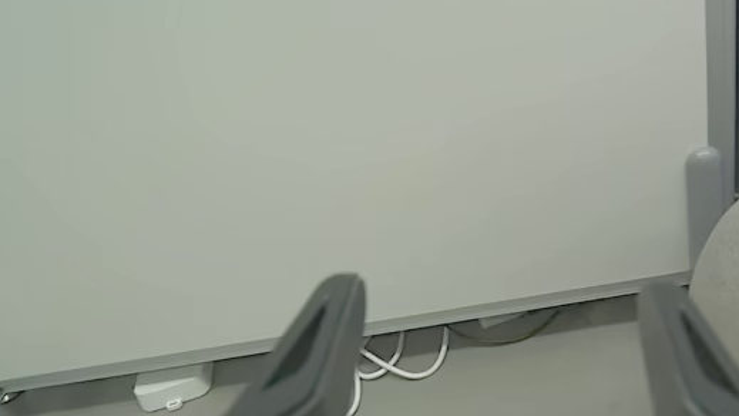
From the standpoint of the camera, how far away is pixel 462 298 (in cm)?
85.0

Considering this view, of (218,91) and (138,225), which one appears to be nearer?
(218,91)

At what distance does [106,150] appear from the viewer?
81.1cm

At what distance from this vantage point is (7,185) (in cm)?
84.9

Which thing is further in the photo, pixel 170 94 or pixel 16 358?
pixel 16 358

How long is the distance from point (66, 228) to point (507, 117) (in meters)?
0.518

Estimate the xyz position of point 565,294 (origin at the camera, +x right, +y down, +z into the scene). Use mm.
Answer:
(240, 105, 828)

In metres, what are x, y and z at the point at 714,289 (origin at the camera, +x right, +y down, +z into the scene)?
(0.225, 0.052, 0.423)

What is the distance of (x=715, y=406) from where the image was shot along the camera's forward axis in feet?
0.254

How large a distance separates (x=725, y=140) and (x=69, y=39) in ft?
2.226

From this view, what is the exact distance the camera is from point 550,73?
0.700 m

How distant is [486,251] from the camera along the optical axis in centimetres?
81.2

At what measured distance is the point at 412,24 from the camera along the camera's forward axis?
697 millimetres

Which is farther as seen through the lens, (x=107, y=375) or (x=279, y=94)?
(x=107, y=375)

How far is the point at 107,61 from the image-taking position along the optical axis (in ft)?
2.500

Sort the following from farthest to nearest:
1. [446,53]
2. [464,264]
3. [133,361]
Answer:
[133,361] → [464,264] → [446,53]

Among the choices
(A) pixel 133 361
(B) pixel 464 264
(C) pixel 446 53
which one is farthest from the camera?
(A) pixel 133 361

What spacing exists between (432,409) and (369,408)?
8.1 cm

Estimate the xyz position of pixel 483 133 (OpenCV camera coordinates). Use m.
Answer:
(0.121, -0.081, 0.741)

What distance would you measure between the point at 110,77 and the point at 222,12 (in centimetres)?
14.1

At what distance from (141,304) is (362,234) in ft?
0.969

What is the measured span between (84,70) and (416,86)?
1.086 ft

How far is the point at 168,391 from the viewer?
97.5 cm
